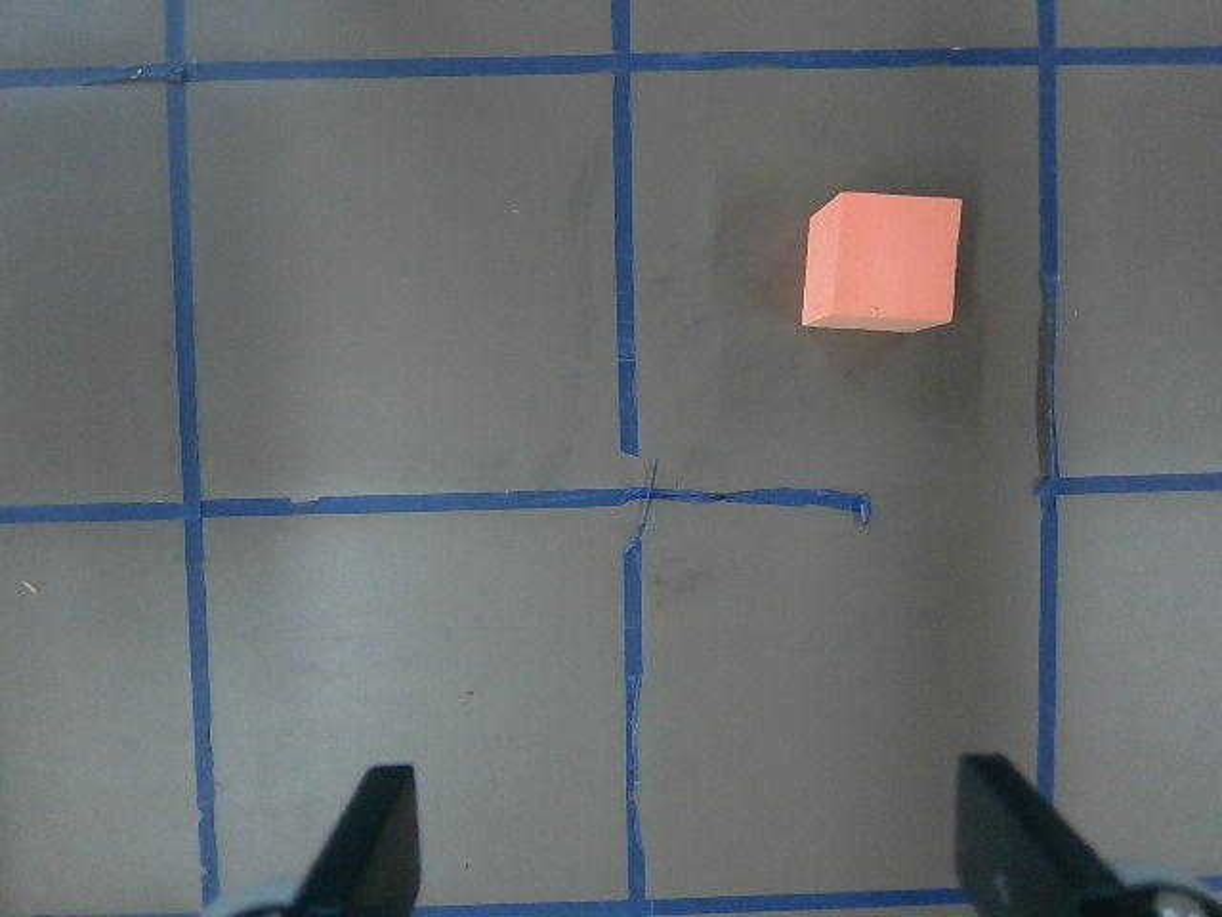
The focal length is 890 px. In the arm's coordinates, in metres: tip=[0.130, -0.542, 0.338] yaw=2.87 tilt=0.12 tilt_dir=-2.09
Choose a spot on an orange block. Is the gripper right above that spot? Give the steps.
Orange block: pixel (881, 249)
Spot straight below the gripper: (625, 569)
Offset right in the picture ≈ 0.126 m
Offset up in the picture ≈ 0.160 m
Picture right, in the arm's axes = (cos(yaw), sin(yaw)) = (cos(2.87), sin(2.87)) = (-0.963, 0.268)
Picture up, in the arm's axes = (-sin(yaw), cos(yaw)) = (-0.268, -0.963)
Move = offset right × picture right + offset up × picture up = 0.126 × (-0.963, 0.268) + 0.160 × (-0.268, -0.963) = (-0.164, -0.120) m
Goal = tip + move = (0.130, -0.542) + (-0.164, -0.120) = (-0.034, -0.662) m
Distance to move = √((-0.164)² + (-0.120)²) = 0.203 m
Lined up (within 0.02 m)? 0.203 ≥ 0.02, so no
